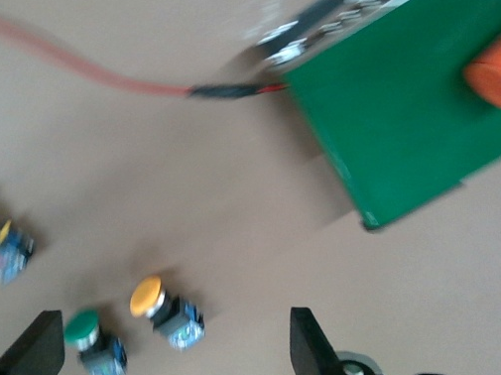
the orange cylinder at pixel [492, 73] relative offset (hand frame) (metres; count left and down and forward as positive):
[-0.203, -0.119, 0.101]
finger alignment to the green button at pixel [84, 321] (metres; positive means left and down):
[0.111, 0.110]
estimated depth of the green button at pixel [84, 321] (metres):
0.390
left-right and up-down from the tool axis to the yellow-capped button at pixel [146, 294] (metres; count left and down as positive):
[0.046, 0.075]
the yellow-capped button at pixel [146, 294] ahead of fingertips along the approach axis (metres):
0.205
